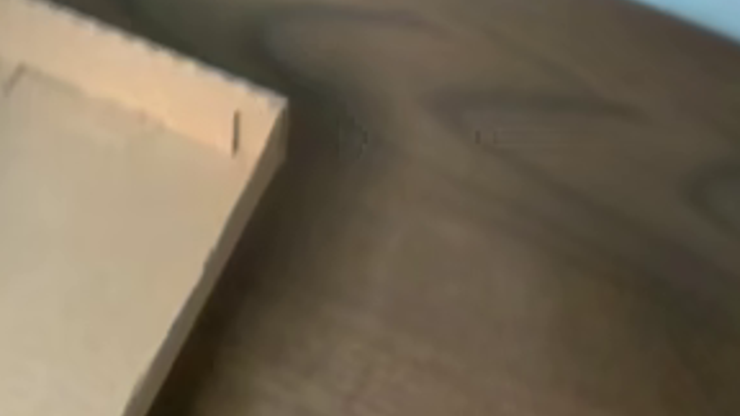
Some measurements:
Need the farther of the spot at pixel x=211, y=163 and the spot at pixel x=525, y=78 from the camera.
Answer: That's the spot at pixel x=525, y=78.
I need to know if the spot at pixel x=725, y=227 is closer than 41 inches to the camera. Write 1 for yes and 0 for no.
Answer: 1
Depth estimate for the spot at pixel x=168, y=73, please.
Answer: 11.9 inches.
Length of the straight line joining the spot at pixel x=191, y=114 and the spot at pixel x=525, y=78?
Answer: 7.9 inches or so.
What's the depth of the spot at pixel x=191, y=114 in this frame?
Answer: Roughly 12.3 inches.
